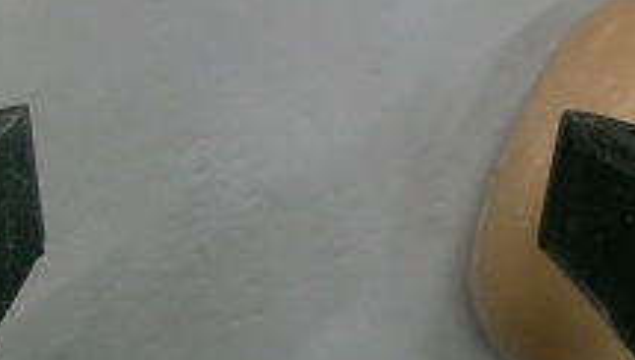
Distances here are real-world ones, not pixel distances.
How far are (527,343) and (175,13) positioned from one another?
0.105 metres

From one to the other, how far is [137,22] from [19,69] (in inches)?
1.17

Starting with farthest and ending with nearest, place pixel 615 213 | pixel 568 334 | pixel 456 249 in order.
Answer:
1. pixel 456 249
2. pixel 568 334
3. pixel 615 213

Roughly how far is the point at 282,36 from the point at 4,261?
0.088m

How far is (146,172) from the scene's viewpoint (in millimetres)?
137

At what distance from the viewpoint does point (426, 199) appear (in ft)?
0.468

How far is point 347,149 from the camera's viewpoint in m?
0.144

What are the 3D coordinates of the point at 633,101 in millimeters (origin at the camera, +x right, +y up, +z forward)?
(58, 15, 125)

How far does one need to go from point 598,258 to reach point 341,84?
7.4 cm

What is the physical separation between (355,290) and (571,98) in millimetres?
57

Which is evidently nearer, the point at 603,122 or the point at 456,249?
the point at 603,122

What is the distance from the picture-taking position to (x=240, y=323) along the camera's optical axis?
0.129m

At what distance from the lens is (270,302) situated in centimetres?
13.1

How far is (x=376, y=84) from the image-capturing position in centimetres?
15.1

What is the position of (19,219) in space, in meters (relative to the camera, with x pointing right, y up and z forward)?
(-0.045, -0.006, 0.092)

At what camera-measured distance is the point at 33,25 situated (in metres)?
0.146

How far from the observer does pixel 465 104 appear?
0.152 m

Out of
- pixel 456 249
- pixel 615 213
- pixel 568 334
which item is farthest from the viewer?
pixel 456 249

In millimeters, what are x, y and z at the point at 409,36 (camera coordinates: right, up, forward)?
(22, 35, 156)

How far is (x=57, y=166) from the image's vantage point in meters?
0.135

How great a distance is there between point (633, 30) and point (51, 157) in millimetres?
124

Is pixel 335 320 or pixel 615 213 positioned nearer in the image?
pixel 615 213
